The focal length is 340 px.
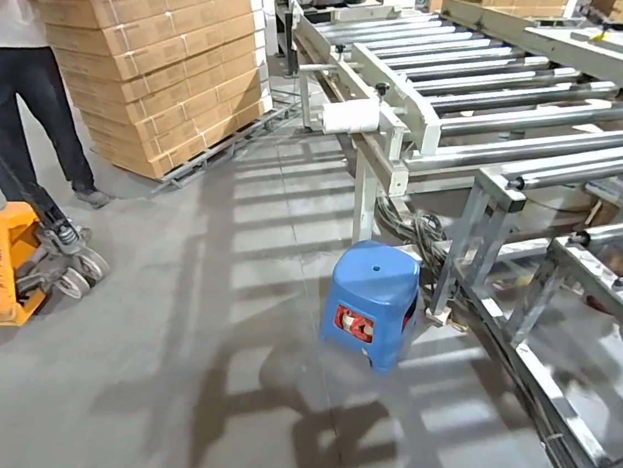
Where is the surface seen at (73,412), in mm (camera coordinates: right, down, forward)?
(-807, 607, 1123)

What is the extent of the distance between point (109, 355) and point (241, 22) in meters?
2.18

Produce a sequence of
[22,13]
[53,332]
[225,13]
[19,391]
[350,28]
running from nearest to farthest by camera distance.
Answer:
[19,391]
[53,332]
[22,13]
[225,13]
[350,28]

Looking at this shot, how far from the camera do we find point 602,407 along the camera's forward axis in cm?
111.5

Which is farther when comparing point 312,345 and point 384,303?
point 312,345

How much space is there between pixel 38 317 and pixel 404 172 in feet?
5.25

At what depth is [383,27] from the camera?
2.52 m

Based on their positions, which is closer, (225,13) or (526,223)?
(526,223)

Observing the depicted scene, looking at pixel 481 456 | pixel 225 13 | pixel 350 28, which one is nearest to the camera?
pixel 481 456

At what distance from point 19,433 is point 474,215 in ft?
5.14

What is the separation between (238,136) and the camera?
246.7cm

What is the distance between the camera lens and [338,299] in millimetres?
1149

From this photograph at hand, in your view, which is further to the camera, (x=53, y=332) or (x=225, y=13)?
(x=225, y=13)

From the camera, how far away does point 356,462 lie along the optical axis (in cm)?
102.6

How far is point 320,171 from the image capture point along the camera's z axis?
2.29 metres

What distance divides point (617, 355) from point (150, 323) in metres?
1.78

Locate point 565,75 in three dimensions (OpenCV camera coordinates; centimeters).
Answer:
(109.4, -68.4, 152.0)

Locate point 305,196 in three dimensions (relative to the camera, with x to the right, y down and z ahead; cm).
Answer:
(-3.9, -21.6, 198.8)

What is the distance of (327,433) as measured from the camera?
1076mm

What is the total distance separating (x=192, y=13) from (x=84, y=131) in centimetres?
104.6

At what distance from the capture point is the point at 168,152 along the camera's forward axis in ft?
6.87

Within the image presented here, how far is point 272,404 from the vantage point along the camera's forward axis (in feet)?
3.67

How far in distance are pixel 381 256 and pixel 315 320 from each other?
41.6 cm
